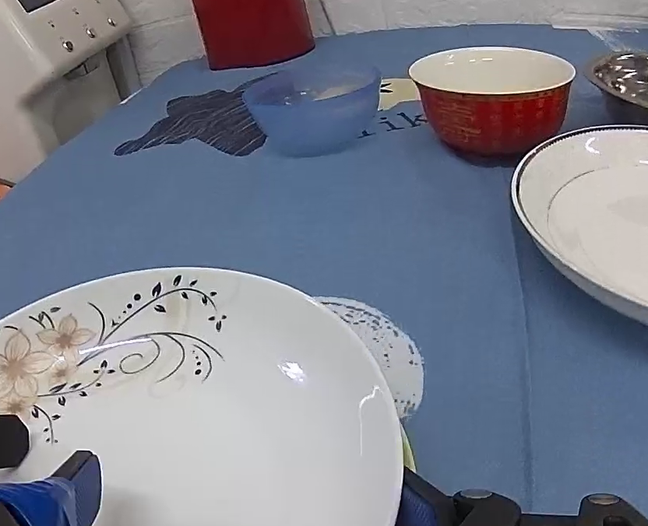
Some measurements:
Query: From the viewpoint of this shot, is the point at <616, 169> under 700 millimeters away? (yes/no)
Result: Yes
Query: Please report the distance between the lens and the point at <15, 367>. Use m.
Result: In this image, the depth of the point at <15, 367> is roughly 0.175 meters.
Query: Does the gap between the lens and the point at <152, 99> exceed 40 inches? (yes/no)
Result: No
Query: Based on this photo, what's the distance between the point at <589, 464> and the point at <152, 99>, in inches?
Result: The estimated distance from the point at <152, 99> to the point at <589, 464> is 23.4 inches.
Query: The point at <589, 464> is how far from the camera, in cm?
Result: Relative to the camera, the point at <589, 464> sits at a depth of 17.1 centimeters.
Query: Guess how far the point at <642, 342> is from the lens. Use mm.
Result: The estimated depth of the point at <642, 342> from the camera is 210 millimeters.
